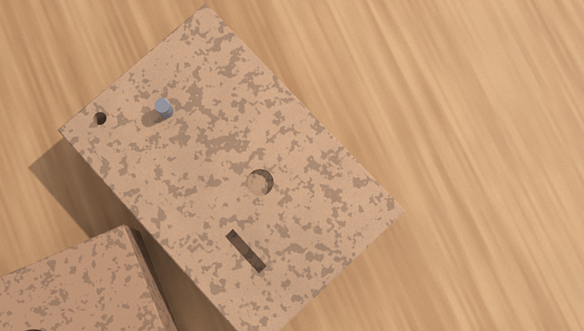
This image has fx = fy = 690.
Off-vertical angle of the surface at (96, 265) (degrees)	90°
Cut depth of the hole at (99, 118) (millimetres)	8mm
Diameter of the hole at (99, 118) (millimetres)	5mm
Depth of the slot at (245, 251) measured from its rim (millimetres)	5mm
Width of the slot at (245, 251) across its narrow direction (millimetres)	4mm
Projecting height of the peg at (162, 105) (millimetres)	9mm
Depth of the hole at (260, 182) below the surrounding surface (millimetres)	3mm
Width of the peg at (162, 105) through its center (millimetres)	6mm
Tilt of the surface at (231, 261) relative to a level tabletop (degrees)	0°
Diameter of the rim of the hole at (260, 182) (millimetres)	11mm
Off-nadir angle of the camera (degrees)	10°
